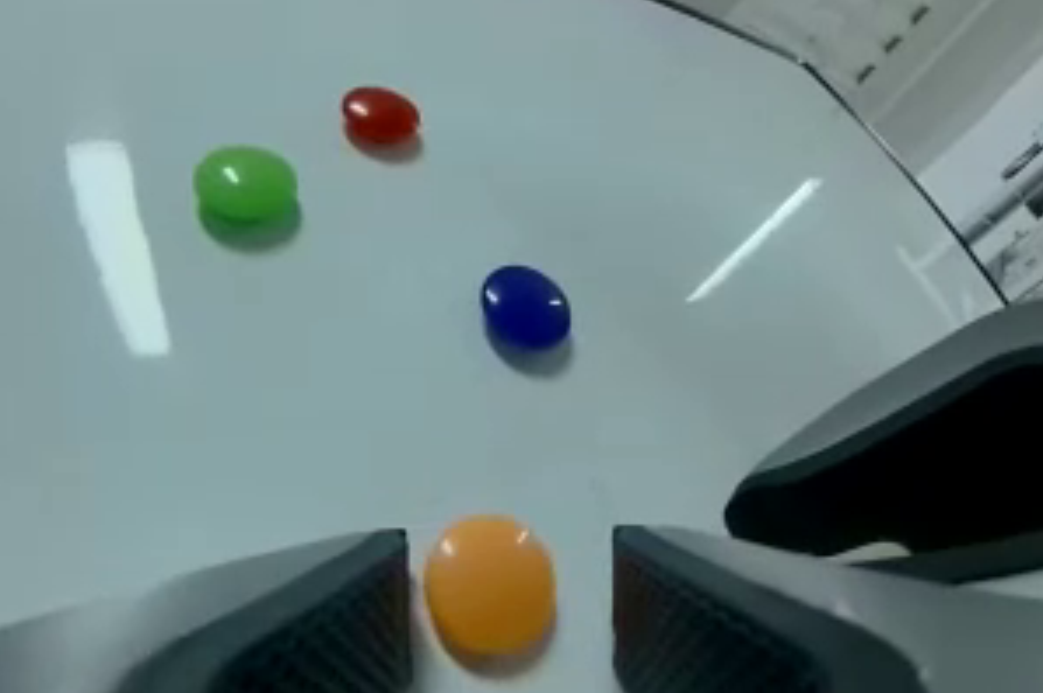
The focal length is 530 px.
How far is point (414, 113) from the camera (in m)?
0.185
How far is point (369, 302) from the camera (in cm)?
14.0
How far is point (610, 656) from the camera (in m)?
0.106
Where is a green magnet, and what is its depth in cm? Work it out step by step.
Position in the image: (246, 190)
Edges: (197, 185), (295, 185)
Span in the image = 295 - 197 = 98 px
Real span: about 2.6 cm
Depth = focal length * real span / span in the image = 530 * 2.6 / 98 = 14.1 cm
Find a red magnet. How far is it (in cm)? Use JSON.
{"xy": [379, 117], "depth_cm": 17.5}
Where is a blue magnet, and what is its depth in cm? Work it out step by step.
Position in the image: (519, 309)
Edges: (525, 267), (525, 355)
Span in the image = 355 - 267 = 88 px
Real span: about 2.5 cm
Depth = focal length * real span / span in the image = 530 * 2.5 / 88 = 15.1 cm
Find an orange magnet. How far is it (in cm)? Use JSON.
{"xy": [491, 593], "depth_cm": 11.0}
